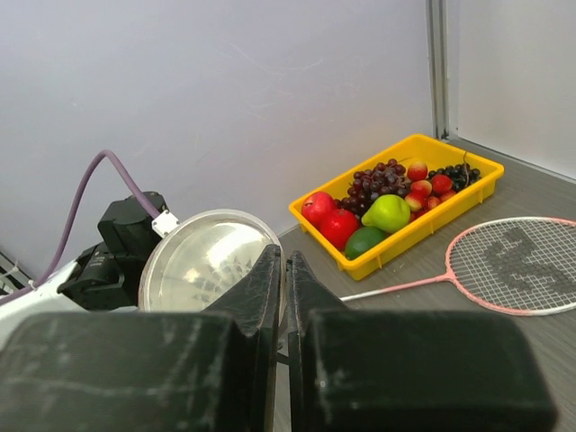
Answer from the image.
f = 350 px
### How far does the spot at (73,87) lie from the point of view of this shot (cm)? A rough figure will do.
about 58 cm

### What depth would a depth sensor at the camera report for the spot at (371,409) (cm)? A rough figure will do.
about 3 cm

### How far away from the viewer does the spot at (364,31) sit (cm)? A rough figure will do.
about 74 cm

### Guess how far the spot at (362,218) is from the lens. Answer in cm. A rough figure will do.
about 71 cm

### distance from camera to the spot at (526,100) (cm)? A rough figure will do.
about 70 cm

